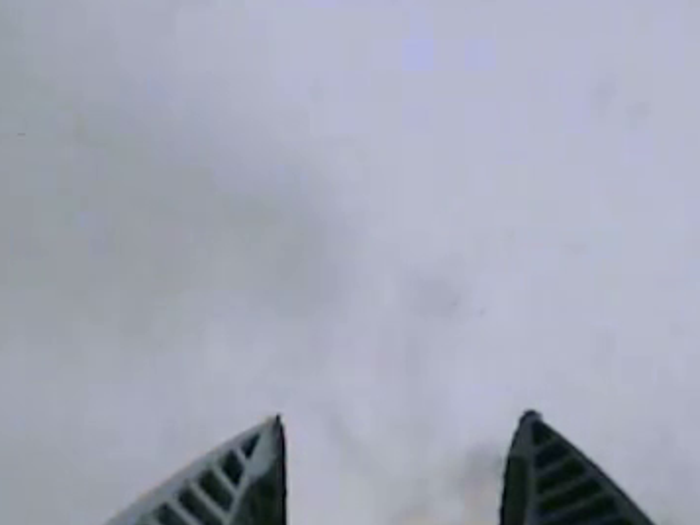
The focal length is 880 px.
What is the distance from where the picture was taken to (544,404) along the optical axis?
171 millimetres

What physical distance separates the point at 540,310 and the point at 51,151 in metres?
0.098

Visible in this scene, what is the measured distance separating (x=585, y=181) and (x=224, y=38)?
75 millimetres

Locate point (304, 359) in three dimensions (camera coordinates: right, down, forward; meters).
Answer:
(-0.009, 0.019, 0.168)

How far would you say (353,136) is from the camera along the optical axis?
0.563 feet

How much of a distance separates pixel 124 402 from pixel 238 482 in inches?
2.25

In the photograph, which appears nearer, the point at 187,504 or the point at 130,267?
the point at 187,504

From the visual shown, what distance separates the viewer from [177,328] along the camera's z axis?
0.166 metres

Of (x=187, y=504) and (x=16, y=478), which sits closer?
(x=187, y=504)

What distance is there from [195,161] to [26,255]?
3.6 centimetres

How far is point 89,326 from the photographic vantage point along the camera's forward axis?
0.542ft

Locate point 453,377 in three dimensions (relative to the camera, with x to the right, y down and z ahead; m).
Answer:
(0.020, 0.022, 0.170)

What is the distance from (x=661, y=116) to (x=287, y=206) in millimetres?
76

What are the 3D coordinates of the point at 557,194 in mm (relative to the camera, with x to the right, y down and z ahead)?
(41, -13, 174)

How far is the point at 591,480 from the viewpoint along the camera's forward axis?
11.1 centimetres

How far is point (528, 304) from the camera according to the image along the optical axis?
17.2 centimetres

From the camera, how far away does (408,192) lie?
6.76 inches

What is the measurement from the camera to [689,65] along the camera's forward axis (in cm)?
17.8

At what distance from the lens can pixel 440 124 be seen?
173 mm

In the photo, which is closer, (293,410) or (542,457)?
(542,457)

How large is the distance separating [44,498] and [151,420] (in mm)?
24
